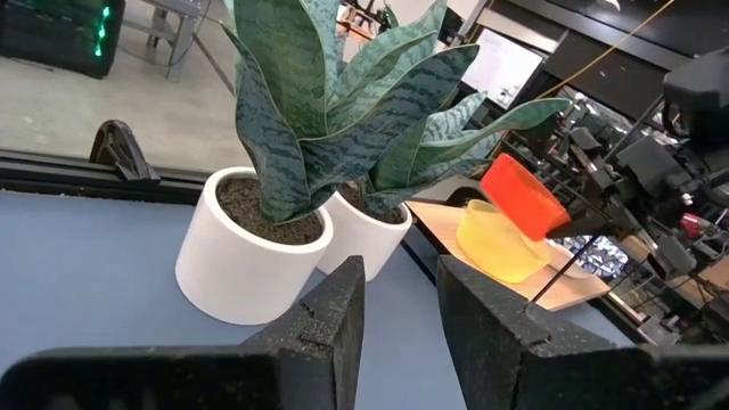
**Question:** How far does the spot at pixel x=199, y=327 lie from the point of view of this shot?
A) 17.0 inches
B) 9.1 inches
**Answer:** B

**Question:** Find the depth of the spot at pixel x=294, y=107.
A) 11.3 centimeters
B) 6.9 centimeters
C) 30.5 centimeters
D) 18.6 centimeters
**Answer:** D

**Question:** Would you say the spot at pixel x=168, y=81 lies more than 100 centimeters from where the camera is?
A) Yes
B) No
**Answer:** A

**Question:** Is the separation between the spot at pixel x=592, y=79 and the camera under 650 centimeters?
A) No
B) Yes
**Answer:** B

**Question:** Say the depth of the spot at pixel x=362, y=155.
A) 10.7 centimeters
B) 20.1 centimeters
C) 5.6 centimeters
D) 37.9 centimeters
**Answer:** B

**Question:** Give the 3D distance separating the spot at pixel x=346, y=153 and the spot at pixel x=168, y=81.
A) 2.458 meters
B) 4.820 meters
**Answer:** A

